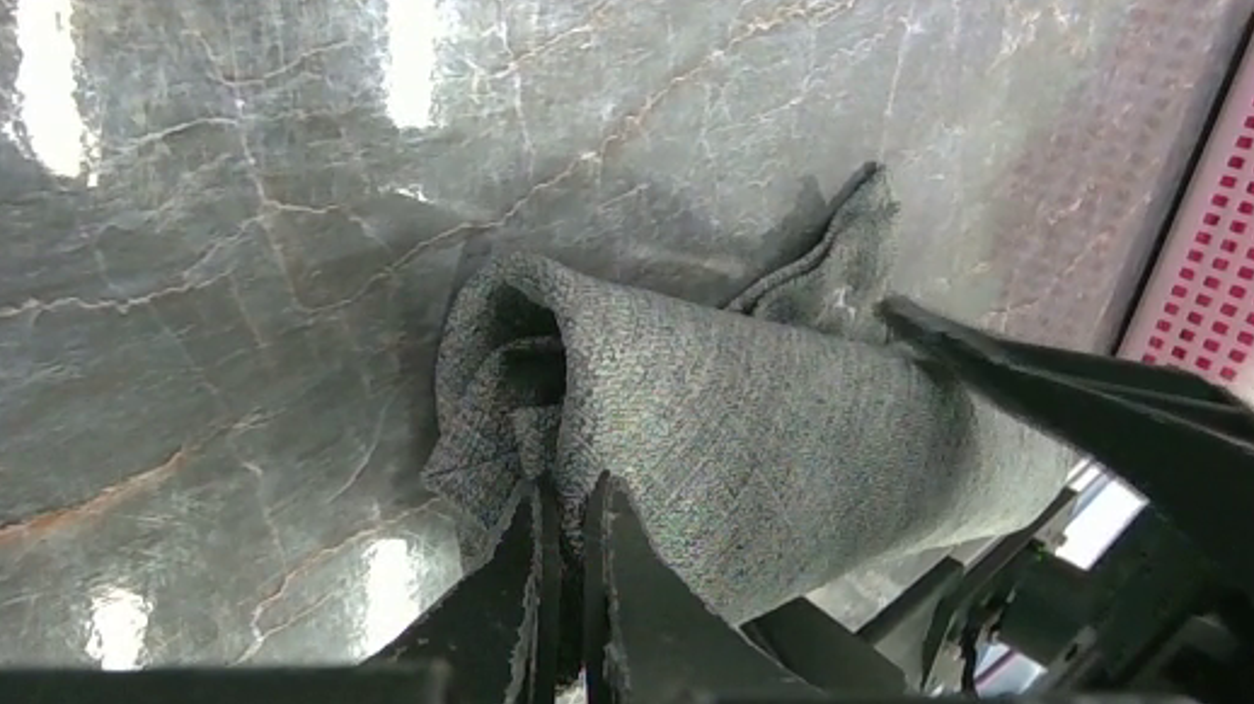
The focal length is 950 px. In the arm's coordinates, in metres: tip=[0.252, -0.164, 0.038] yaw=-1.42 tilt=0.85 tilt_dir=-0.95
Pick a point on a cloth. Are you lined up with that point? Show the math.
Cloth: pixel (785, 448)
Spot straight below the gripper: (485, 441)
Gap right in the image: about 0.059 m
Gap up in the image: about -0.020 m
Image right, in the arm's axes = (cos(yaw), sin(yaw)) = (cos(-1.42), sin(-1.42)) = (0.150, -0.989)
Image up, in the arm's axes = (-sin(yaw), cos(yaw)) = (0.989, 0.150)
Move = gap right * image right + gap up * image up = 0.059 * (0.150, -0.989) + (-0.020) * (0.989, 0.150) = (-0.011, -0.061) m
Goal = tip + move = (0.252, -0.164) + (-0.011, -0.061) = (0.241, -0.225) m
Distance to move = sqrt((-0.011)^2 + (-0.061)^2) = 0.062 m
Lined up (within 0.02 m)? 0.062 >= 0.02, so no
